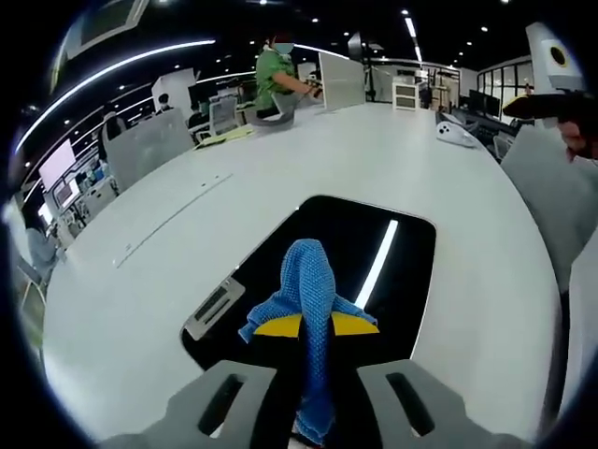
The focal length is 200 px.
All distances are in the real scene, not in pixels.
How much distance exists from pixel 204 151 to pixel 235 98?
215.4 cm

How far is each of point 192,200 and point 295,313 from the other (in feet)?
1.00

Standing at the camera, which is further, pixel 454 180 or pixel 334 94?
pixel 334 94

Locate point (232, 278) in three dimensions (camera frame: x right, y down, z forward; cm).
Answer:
(-7.1, 4.5, 16.5)

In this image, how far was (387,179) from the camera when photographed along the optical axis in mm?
281

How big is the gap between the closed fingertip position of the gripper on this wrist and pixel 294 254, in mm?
36

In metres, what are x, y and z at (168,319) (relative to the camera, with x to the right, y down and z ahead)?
(-0.134, 0.085, 0.136)

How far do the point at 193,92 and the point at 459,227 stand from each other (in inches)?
163.99

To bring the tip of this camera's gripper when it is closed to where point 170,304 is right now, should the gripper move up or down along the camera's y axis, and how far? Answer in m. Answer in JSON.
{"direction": "down", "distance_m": 0.024}

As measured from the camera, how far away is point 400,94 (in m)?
1.00

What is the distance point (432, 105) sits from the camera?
13.223 ft

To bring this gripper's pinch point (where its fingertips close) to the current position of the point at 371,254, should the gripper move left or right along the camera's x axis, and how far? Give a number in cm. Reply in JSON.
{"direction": "right", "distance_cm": 5.6}

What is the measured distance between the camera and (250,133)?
722 mm

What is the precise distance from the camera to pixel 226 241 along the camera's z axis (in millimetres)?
212

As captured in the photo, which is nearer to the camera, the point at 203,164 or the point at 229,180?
the point at 229,180

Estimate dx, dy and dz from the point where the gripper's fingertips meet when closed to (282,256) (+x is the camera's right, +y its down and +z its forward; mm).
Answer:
(-23, -25, 55)

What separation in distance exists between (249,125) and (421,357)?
3.619 ft

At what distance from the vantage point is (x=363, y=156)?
361 millimetres

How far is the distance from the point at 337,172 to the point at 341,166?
0.076 feet

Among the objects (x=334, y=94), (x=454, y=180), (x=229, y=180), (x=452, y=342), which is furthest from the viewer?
(x=334, y=94)

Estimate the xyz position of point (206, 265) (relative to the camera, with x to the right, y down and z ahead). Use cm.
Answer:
(-11.1, 3.9, 18.7)

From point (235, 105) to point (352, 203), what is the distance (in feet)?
9.11

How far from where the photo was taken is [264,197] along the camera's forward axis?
0.28 meters

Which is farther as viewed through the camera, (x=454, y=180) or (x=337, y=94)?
(x=337, y=94)

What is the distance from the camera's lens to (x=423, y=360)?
0.10 meters

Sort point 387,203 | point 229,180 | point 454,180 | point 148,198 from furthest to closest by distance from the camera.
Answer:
point 148,198, point 229,180, point 454,180, point 387,203

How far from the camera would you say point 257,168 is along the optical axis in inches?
14.67
